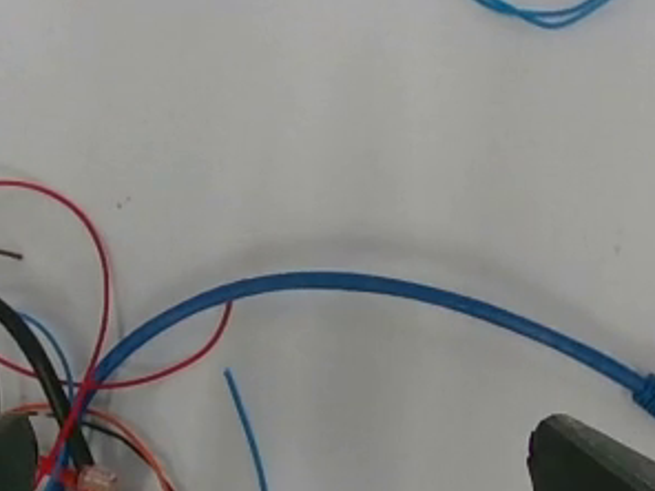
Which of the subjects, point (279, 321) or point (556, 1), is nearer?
point (279, 321)

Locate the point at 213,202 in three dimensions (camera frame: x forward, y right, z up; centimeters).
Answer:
(31.5, -4.1, 1.5)

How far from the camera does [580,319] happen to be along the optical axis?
0.302 metres

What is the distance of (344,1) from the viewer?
329mm

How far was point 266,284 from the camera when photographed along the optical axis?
11.95 inches

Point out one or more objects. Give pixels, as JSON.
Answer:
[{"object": "blue cable", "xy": [454, 306]}]

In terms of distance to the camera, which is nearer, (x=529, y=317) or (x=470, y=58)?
(x=529, y=317)

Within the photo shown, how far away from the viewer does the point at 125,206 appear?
1.035ft

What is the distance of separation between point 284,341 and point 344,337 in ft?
0.069

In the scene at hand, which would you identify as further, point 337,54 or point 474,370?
point 337,54

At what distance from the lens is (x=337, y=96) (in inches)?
12.67

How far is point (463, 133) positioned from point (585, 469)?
207mm

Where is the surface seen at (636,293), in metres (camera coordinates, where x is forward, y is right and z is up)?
(0.304, 0.106, -0.017)

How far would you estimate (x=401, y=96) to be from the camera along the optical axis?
321mm

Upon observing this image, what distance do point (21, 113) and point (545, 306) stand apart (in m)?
0.204

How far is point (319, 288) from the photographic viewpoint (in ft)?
1.000

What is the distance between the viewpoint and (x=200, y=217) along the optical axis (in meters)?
0.314

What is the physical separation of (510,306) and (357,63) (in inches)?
4.09
